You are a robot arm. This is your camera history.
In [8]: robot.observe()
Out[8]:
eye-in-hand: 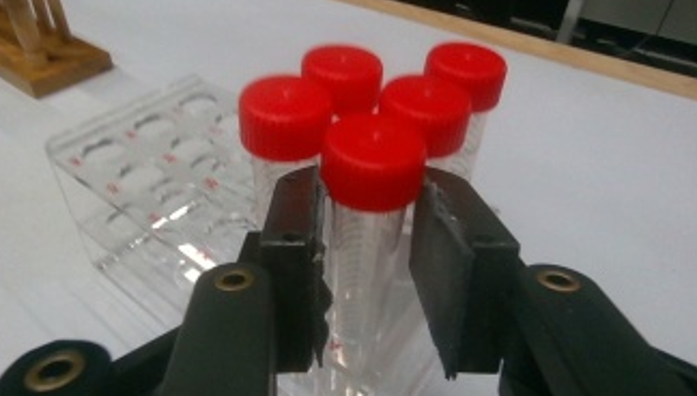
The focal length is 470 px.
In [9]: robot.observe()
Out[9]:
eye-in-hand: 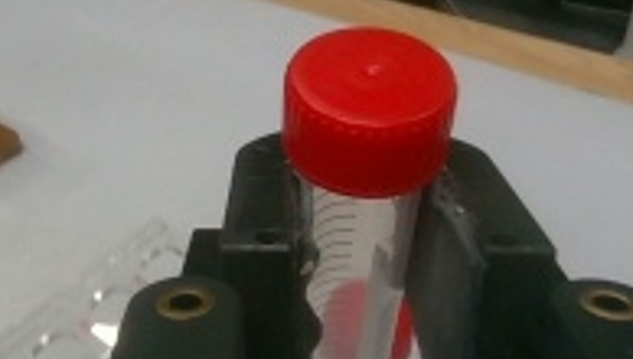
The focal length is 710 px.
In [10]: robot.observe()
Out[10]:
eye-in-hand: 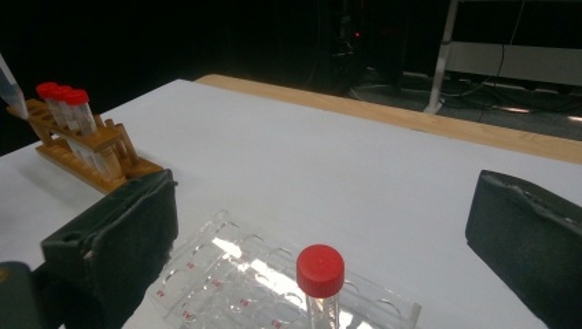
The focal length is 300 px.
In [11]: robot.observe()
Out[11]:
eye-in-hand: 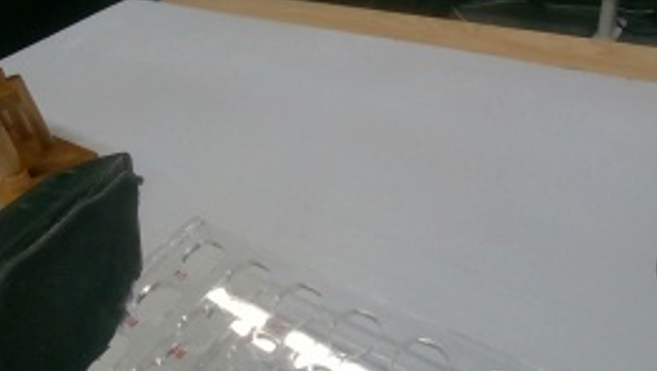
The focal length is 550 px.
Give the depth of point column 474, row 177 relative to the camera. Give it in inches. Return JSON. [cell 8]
{"result_in": 11.4}
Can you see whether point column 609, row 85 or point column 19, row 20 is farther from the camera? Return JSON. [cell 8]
{"result": "point column 609, row 85"}
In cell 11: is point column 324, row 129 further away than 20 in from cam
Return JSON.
{"result": false}
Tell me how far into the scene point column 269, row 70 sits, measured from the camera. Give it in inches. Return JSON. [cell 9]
{"result_in": 19.7}
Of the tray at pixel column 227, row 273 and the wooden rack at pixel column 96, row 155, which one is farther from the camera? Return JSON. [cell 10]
{"result": "wooden rack"}
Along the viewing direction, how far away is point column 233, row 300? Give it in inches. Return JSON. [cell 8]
{"result_in": 2.5}
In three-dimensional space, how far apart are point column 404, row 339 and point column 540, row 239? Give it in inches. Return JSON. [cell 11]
{"result_in": 5.8}
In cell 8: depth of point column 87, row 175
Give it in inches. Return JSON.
{"result_in": 6.5}
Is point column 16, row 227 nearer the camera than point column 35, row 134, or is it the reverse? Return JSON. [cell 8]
{"result": "point column 16, row 227"}
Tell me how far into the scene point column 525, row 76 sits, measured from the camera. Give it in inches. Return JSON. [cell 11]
{"result_in": 16.5}
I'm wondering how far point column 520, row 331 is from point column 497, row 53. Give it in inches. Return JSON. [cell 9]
{"result_in": 19.9}
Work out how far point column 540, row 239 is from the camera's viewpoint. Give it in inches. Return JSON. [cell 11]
{"result_in": 11.5}
